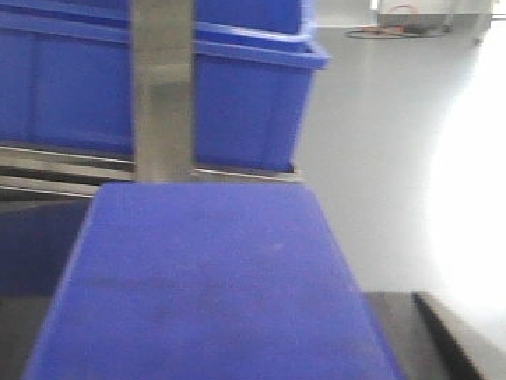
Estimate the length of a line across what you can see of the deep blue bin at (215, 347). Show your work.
True span ≈ 3.9 cm
Opposite edges: (35, 347), (387, 347)
Span in pixels = 387 − 35 = 352 px
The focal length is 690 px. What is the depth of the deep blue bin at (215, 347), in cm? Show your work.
Distance from the camera = focal length × true span ÷ span in pixels = 690 × 3.9 ÷ 352 = 7.6 cm
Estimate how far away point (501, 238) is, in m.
2.281
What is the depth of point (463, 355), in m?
0.089
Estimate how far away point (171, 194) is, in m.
0.115
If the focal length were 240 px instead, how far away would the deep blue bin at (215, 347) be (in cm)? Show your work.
Distance from the camera = focal length × true span ÷ span in pixels = 240 × 3.9 ÷ 352 = 2.7 cm
